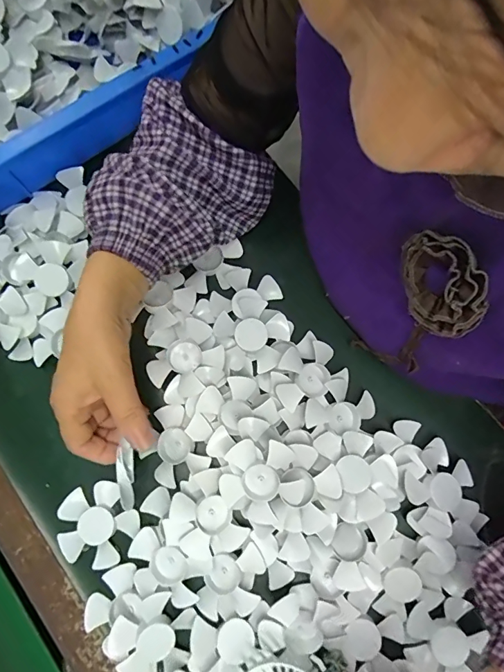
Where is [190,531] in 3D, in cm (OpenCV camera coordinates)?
(-5.3, 16.9, 35.7)

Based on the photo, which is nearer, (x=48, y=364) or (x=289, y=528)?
(x=289, y=528)

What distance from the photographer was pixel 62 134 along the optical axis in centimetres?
38.6

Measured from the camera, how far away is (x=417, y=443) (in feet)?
1.276

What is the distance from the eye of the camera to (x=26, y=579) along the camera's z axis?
1.227 feet

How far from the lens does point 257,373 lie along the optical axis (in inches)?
15.80

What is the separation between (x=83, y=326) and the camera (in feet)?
1.049

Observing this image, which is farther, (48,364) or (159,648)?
(48,364)

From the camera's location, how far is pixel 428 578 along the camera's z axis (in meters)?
0.358

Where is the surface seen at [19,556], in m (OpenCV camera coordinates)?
(-0.213, 0.203, 0.378)

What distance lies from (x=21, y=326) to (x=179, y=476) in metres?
0.212

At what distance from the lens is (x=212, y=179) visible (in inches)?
14.72

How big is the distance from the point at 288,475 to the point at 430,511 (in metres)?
0.133

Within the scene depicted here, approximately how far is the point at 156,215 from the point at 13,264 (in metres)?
0.178

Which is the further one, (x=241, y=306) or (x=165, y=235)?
(x=241, y=306)

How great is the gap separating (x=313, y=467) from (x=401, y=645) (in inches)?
6.65

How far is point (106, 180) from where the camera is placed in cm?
34.6

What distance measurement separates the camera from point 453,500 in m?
0.368

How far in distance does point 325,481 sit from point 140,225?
0.271m

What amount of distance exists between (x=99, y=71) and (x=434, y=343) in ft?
1.432

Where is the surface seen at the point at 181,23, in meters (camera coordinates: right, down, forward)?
(-0.071, -0.314, 0.414)
